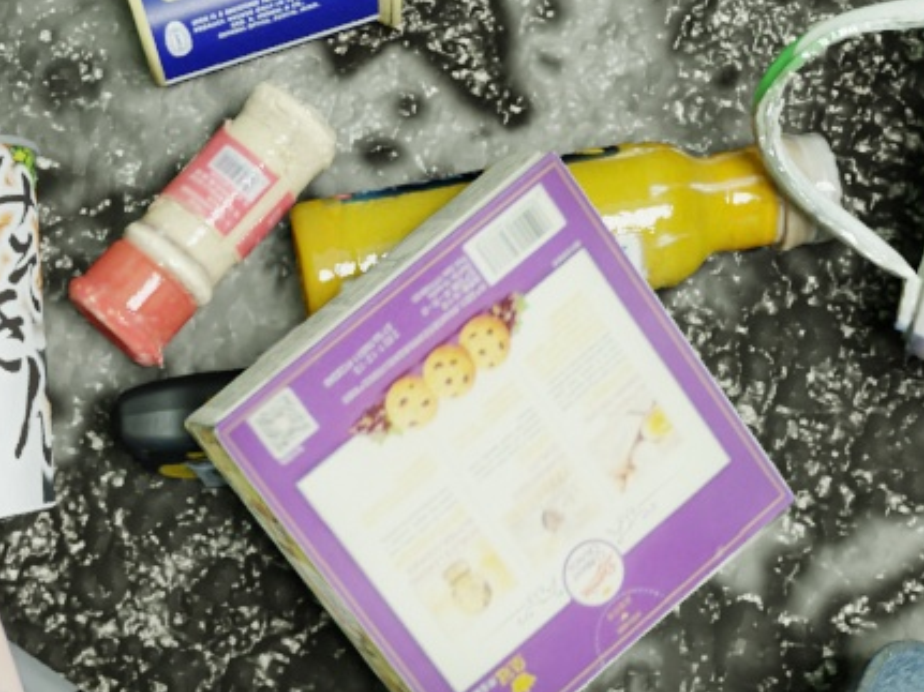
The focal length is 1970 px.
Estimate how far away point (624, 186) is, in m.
0.662
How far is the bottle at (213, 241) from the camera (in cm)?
70.2
